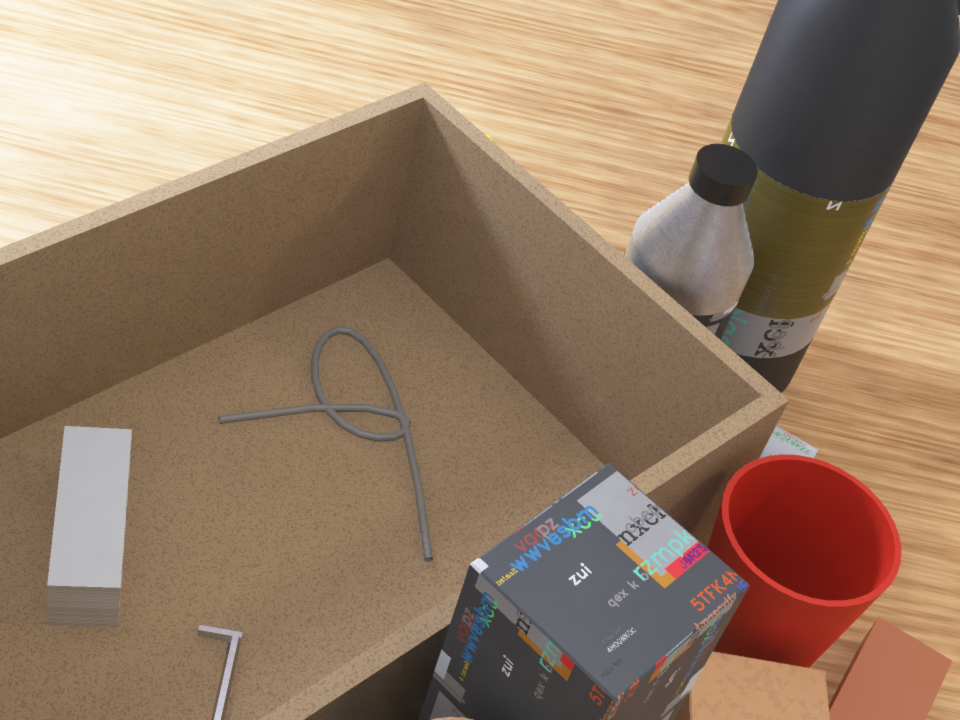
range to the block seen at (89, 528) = 0.696 meters.
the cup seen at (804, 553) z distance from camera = 0.743 meters.
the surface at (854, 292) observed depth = 0.961 meters.
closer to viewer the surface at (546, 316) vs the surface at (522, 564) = The surface at (522, 564).
